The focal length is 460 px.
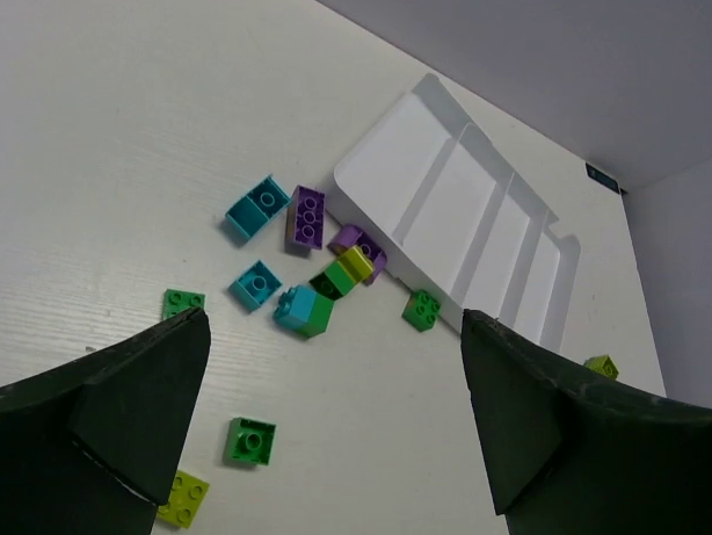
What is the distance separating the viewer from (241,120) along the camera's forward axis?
472 mm

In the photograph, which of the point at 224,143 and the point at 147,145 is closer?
the point at 147,145

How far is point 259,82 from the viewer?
499 millimetres

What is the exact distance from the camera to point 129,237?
0.374 metres

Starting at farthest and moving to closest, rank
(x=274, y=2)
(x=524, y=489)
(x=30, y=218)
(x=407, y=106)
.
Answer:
(x=407, y=106)
(x=274, y=2)
(x=30, y=218)
(x=524, y=489)

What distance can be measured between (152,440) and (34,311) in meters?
0.282

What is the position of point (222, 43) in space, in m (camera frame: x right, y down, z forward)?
(-0.145, -0.243, 0.488)

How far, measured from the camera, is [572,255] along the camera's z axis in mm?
689

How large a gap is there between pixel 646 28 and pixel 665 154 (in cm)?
31.9

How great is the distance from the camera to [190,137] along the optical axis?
43.3cm

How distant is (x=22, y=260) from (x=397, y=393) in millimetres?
347

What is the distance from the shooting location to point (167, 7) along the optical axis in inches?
18.26

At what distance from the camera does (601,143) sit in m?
0.832

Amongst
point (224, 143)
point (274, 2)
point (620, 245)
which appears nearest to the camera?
point (224, 143)

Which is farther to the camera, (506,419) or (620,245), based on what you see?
(620,245)

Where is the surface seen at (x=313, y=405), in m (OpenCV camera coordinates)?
(-0.039, 0.126, 0.416)

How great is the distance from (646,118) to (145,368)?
902 mm

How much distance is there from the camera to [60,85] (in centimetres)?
38.1

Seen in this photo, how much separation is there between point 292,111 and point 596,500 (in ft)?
1.646

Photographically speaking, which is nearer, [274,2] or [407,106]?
[274,2]

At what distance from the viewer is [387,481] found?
432 mm

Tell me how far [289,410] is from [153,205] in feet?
0.705

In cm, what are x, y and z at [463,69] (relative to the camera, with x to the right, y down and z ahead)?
(16.4, -30.3, 69.4)
